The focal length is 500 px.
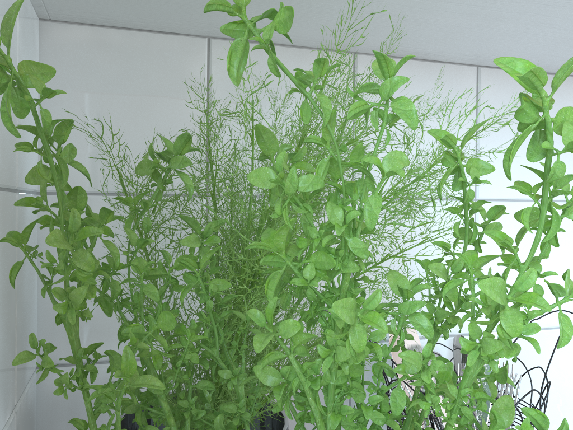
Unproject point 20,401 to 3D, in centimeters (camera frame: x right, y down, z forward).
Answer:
(-23, 17, 45)

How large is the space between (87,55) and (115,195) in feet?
0.51

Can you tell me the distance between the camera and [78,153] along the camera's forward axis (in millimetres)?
540

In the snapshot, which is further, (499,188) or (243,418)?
(499,188)

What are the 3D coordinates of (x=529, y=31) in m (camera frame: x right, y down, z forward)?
(0.29, -0.20, 0.55)

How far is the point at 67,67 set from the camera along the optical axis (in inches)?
21.1

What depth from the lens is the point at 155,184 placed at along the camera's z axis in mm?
219

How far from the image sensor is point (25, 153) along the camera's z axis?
18.0 inches

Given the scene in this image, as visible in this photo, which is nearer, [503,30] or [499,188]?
[503,30]

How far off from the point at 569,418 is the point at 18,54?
85cm

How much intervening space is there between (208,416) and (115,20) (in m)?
0.46

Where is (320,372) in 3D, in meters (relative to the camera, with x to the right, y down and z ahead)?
(0.06, 0.20, 0.62)

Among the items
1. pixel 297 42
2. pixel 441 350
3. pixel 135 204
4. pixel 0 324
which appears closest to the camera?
pixel 135 204

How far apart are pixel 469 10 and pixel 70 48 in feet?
1.37

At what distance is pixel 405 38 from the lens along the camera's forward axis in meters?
0.58

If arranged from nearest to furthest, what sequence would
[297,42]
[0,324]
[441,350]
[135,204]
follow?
[135,204]
[0,324]
[297,42]
[441,350]

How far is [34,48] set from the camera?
50cm

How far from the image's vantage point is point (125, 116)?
55cm

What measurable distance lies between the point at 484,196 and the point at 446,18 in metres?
0.27

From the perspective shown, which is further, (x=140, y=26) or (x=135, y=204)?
(x=140, y=26)

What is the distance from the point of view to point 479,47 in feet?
2.00

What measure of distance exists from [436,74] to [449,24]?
14 cm

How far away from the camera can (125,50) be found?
55cm
